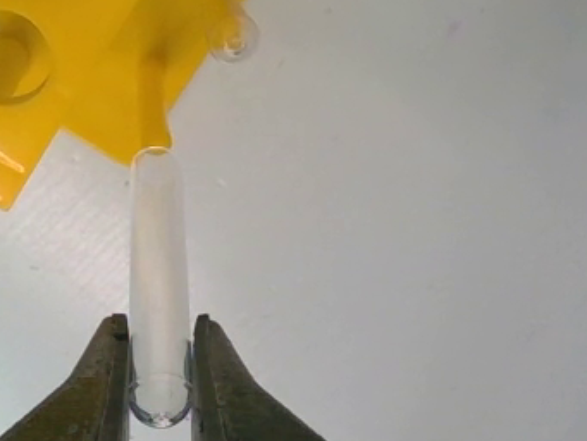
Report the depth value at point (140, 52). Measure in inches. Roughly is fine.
10 inches
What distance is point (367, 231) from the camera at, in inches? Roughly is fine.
12 inches
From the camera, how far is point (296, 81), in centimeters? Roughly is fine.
27 centimeters
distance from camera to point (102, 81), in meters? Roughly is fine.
0.25 meters
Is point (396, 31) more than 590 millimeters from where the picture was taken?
no
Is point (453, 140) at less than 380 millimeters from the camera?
yes
